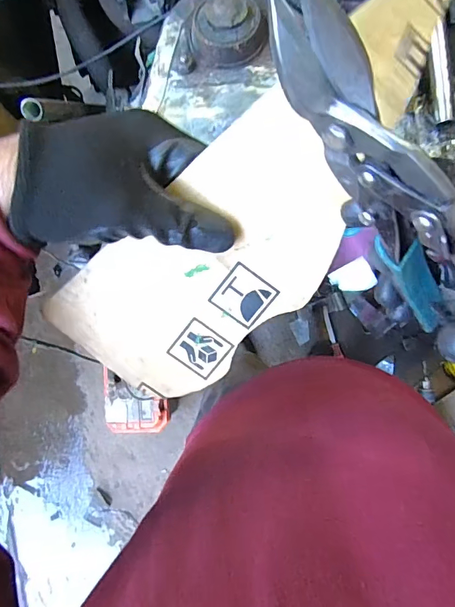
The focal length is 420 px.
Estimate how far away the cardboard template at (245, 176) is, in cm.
27.5
